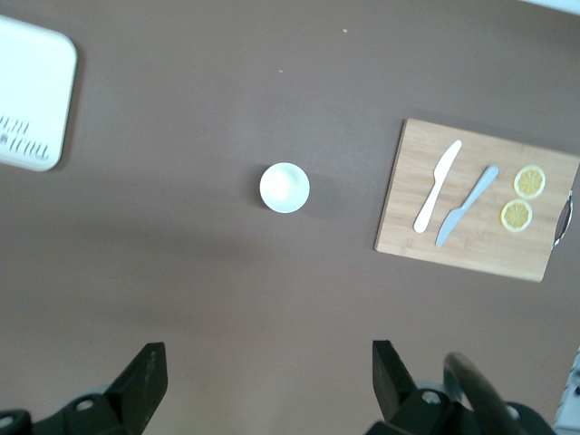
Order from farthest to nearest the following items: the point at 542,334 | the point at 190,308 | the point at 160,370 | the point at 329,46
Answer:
the point at 542,334, the point at 190,308, the point at 329,46, the point at 160,370

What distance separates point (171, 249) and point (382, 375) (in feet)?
1.80

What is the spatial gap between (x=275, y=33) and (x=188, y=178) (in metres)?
0.28

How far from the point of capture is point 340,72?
1.951 feet

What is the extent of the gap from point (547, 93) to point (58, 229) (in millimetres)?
897

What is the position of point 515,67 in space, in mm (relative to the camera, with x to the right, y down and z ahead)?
(393, -267, 611)

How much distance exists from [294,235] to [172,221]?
0.705ft

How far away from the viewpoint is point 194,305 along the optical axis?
25.12 inches

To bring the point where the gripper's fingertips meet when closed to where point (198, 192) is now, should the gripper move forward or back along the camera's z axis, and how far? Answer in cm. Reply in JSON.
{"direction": "forward", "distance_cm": 44.6}

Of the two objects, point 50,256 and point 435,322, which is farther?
point 435,322

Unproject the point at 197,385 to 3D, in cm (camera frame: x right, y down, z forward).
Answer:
(-18.0, 31.6, 66.1)

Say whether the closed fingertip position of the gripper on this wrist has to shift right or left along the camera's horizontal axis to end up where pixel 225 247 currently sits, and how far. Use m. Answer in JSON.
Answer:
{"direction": "left", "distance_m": 0.109}

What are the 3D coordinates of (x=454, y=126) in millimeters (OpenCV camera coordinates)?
(289, -165, 620)

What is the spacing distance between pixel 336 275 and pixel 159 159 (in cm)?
37.3

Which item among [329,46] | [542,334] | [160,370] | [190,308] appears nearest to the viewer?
[160,370]

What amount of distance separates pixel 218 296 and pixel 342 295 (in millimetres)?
227

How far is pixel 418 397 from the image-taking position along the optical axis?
0.10m

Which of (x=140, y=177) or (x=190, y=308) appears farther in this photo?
(x=190, y=308)

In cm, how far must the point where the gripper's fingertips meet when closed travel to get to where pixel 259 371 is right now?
55.4

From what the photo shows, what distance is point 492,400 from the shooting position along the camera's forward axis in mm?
99

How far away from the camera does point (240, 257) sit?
63.1cm

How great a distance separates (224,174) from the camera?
0.61 meters

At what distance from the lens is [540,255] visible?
65.6 cm

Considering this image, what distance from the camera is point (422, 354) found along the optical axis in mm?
680

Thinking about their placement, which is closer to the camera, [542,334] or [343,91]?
[343,91]

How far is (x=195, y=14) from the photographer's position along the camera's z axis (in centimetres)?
56.8

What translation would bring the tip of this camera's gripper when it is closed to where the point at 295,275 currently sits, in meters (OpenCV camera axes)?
(0.018, 0.043, 0.478)
